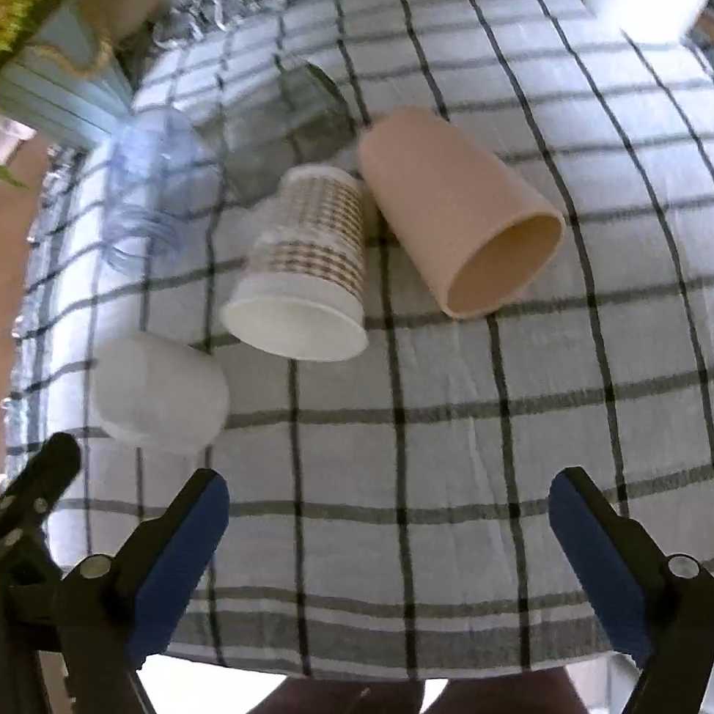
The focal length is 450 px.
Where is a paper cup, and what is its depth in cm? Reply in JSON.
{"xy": [297, 297], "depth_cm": 19.2}
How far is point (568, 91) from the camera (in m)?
0.269
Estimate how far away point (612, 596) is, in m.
0.070
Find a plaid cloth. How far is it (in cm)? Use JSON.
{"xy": [693, 353], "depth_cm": 20.9}
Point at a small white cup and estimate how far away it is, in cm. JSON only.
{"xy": [159, 394], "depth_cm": 21.2}
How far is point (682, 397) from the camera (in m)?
0.205
